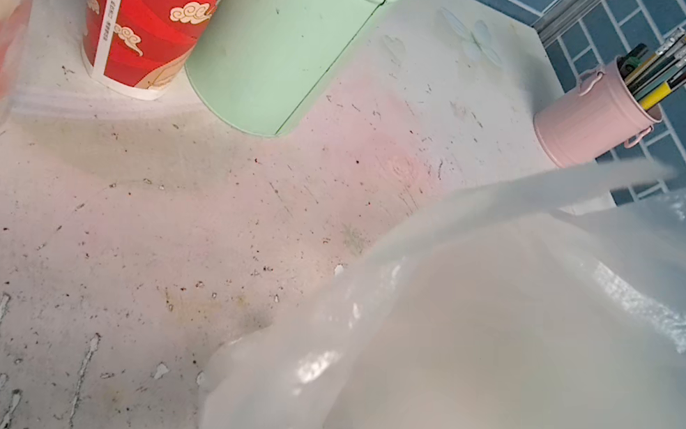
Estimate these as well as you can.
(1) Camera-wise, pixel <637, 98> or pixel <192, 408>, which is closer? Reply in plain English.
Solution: Should be pixel <192, 408>.
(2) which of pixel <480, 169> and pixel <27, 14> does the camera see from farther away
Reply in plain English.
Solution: Farther: pixel <480, 169>
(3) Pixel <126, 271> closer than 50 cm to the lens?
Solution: Yes
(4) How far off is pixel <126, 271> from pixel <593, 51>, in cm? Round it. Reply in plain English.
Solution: Roughly 83 cm in a straight line.
